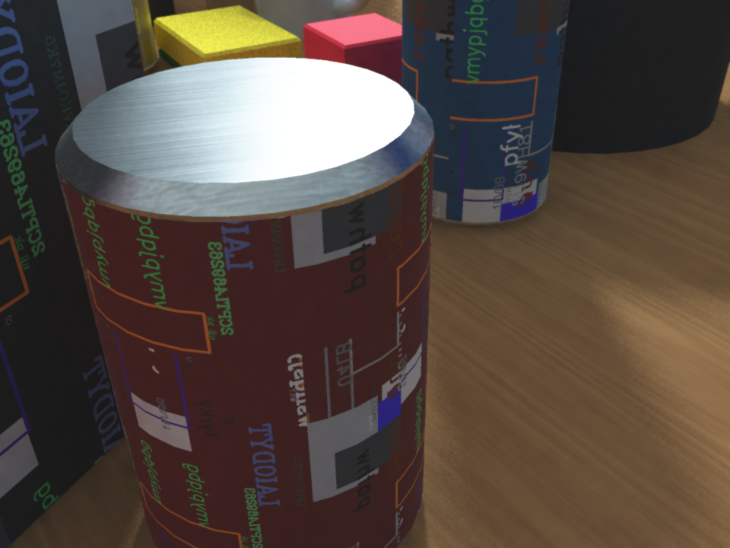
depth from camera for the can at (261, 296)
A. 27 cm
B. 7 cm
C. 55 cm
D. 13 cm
D
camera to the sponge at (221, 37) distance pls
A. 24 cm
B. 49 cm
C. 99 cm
B
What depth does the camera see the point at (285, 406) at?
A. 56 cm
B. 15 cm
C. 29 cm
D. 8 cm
B
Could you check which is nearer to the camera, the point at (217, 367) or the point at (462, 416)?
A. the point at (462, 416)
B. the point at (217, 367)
B
